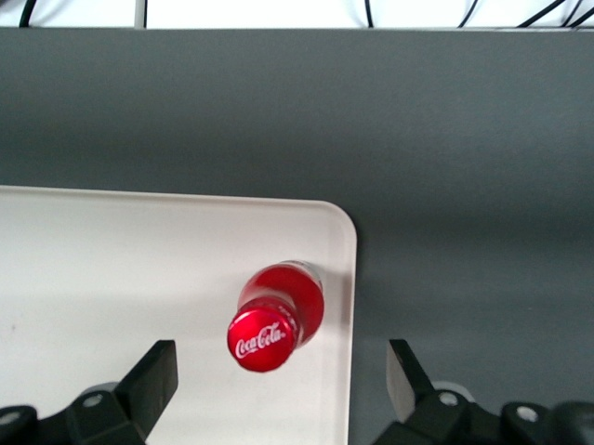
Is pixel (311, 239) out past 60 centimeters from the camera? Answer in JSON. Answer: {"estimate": false}
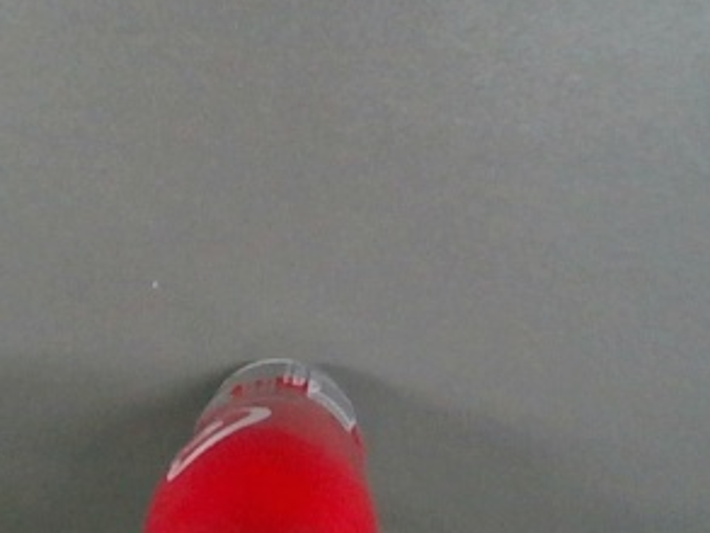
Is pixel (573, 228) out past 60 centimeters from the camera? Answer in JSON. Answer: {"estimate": false}
